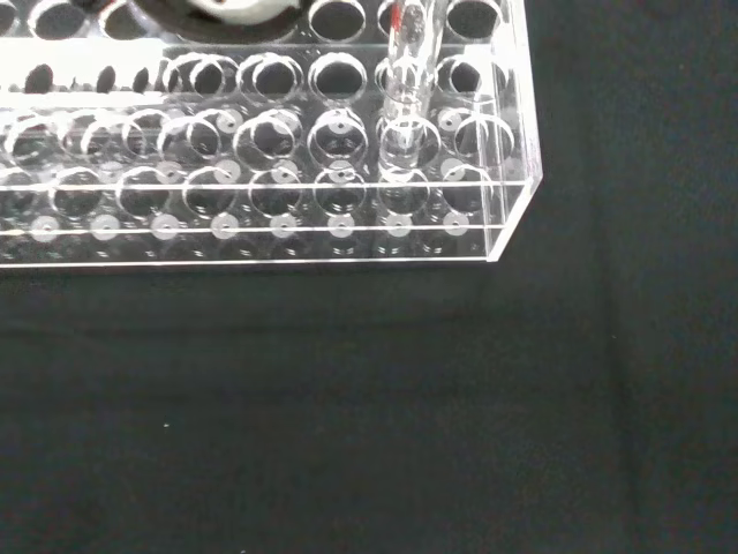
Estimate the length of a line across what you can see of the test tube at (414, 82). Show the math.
True size ≈ 1.5 cm
Opposite edges: (387, 79), (432, 85)
Apparent size = √((432 − 387)² + (85 − 79)²) = 45 px
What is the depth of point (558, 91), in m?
0.323
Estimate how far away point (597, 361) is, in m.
0.281
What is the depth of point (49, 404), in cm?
26.7
